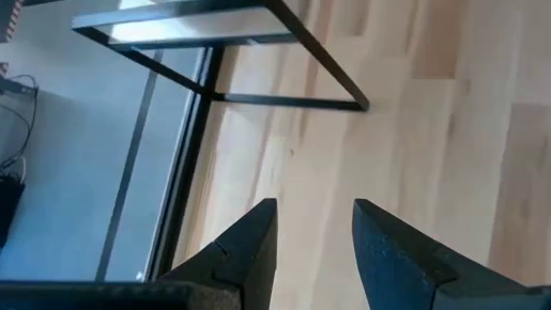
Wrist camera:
Pixel (50, 274) lies at roughly 78 inches from the camera.
Pixel (294, 166) is at a depth of 14 inches.
Between pixel (294, 166) and pixel (50, 274), the distance is 86 inches.
The camera is separated from pixel (457, 125) by 11 inches.
The camera sees pixel (52, 59) at a depth of 98 inches.
